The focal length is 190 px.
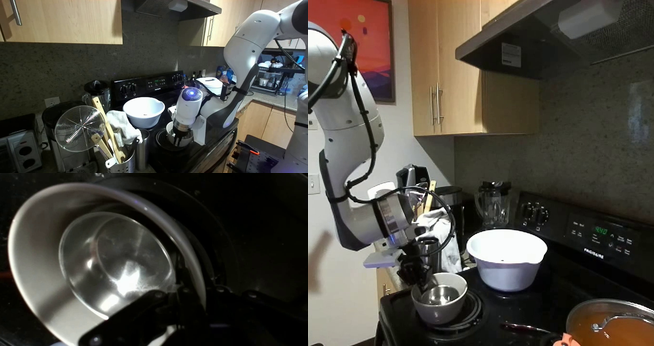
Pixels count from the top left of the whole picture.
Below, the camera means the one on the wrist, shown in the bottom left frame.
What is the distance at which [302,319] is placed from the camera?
9.7 centimetres

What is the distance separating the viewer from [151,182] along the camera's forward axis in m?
0.187

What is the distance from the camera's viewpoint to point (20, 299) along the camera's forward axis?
356 millimetres

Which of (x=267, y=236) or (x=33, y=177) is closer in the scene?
(x=267, y=236)

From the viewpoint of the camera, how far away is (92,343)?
0.270 ft

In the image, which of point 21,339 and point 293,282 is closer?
point 293,282

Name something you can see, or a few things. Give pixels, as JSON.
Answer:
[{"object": "shiny metal bowl", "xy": [120, 252]}]

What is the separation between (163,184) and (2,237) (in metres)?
0.263

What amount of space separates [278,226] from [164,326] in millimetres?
137

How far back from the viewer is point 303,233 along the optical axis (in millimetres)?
169

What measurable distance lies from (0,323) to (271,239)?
0.528 metres

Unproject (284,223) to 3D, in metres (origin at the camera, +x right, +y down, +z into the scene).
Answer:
(0.115, -0.032, 0.170)

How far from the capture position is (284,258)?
0.184 m

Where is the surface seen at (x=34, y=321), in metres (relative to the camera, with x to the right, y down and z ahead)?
(-0.230, 0.120, 0.376)

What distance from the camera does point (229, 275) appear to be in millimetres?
209

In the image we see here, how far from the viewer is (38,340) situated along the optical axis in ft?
1.330

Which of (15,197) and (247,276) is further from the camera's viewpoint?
(15,197)

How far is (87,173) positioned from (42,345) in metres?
0.377
